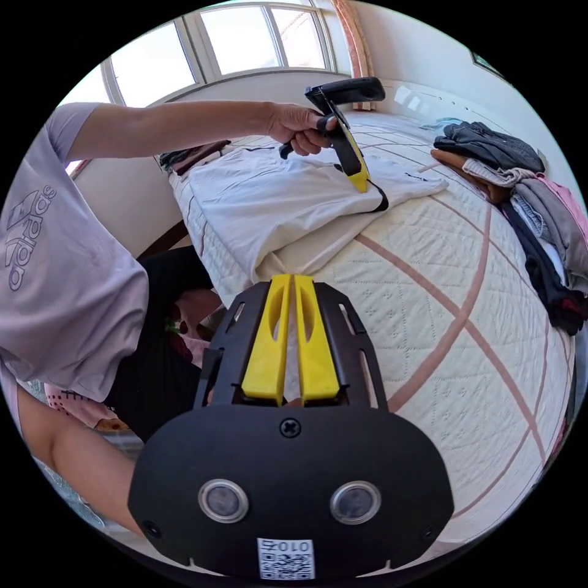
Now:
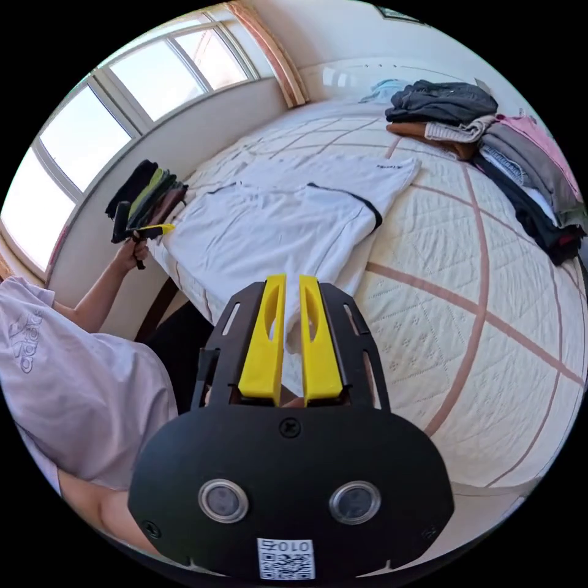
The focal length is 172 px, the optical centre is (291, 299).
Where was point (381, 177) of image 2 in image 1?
[404, 181]
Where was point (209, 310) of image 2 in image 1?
[202, 243]
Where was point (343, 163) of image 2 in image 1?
[376, 161]
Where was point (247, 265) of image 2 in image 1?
[252, 207]
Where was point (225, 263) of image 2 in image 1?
[234, 203]
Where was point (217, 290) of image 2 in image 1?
[217, 221]
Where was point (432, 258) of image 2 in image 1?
[423, 252]
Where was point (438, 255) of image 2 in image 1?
[431, 252]
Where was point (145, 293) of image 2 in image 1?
[153, 228]
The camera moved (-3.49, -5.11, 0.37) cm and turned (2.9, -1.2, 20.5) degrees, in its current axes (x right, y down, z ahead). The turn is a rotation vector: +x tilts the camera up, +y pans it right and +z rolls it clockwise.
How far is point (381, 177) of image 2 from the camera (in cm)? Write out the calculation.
Same point in image 1: (404, 181)
Lens distortion: too large to triangulate
Estimated depth ≈ 24.9 cm
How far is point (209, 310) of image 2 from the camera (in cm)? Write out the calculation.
Same point in image 1: (202, 243)
Lens distortion: too large to triangulate
Estimated depth ≈ 32.2 cm
